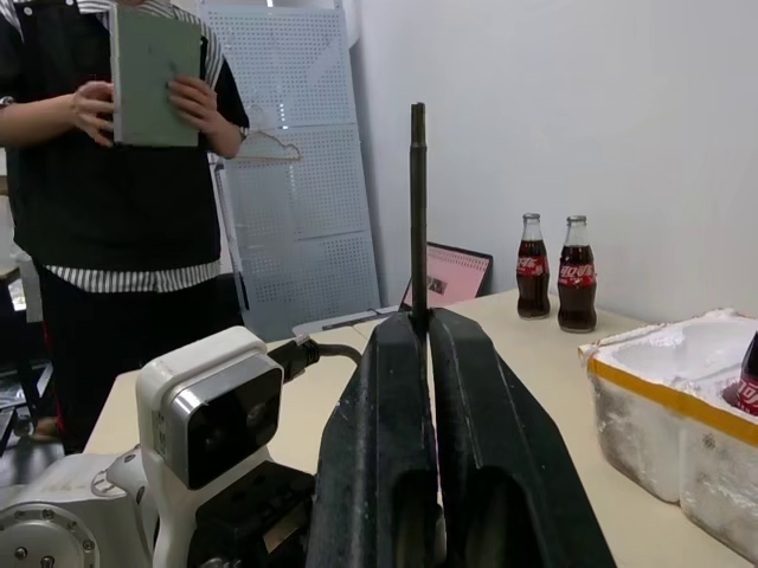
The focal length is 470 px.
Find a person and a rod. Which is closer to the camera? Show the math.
Person: at (130, 176), depth ~ 87.7 cm
Rod: at (418, 201), depth ~ 10.0 cm
Comparison: 10.0 < 87.7
Closer: rod
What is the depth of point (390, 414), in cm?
6.5
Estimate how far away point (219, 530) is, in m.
0.156
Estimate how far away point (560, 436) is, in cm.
6.4
